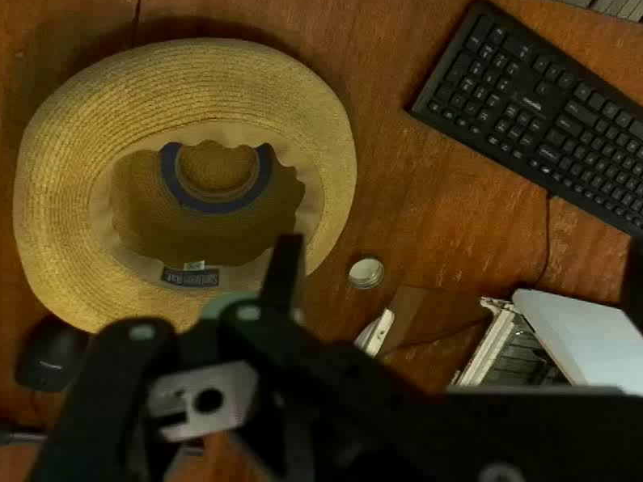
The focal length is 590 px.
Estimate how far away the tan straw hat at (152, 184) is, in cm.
50.8
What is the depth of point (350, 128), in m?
0.588
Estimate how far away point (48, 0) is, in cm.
52.1
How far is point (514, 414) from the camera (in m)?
0.091
